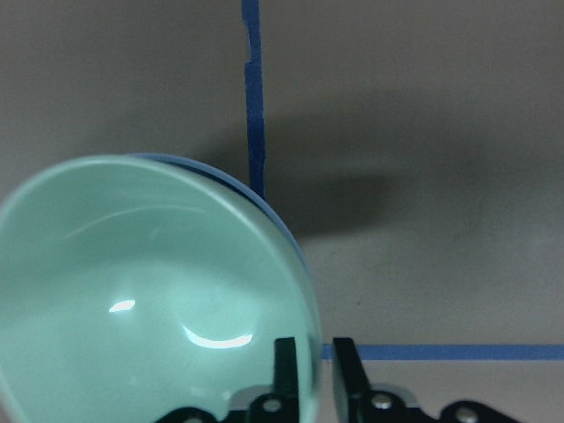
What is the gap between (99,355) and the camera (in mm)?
213

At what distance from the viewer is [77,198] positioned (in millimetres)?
188

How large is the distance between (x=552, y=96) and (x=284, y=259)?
0.19 meters

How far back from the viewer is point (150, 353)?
226 millimetres

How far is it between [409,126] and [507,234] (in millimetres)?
85

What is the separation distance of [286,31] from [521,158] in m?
0.15

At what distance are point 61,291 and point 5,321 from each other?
0.03 metres

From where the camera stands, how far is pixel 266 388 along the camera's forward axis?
0.445 feet

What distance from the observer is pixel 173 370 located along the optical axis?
0.742ft

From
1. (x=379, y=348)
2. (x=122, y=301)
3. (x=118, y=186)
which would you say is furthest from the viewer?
(x=379, y=348)

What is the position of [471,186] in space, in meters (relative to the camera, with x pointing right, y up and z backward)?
(0.110, 0.014, -0.258)

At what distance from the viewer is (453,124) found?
253 millimetres

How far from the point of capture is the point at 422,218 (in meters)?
0.26

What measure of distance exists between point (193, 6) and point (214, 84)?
4.5cm

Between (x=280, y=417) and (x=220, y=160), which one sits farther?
(x=220, y=160)

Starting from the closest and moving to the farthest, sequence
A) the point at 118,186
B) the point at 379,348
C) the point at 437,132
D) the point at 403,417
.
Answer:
the point at 403,417
the point at 118,186
the point at 437,132
the point at 379,348

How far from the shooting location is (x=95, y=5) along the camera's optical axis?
0.25m

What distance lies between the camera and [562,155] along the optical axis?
0.25m

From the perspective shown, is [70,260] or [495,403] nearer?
[70,260]

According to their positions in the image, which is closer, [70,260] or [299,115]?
[70,260]

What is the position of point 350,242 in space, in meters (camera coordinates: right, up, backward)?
(0.041, -0.019, -0.267)

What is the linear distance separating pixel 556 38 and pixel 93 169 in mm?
248

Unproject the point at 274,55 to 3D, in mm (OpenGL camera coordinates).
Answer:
(-4, 89, -252)
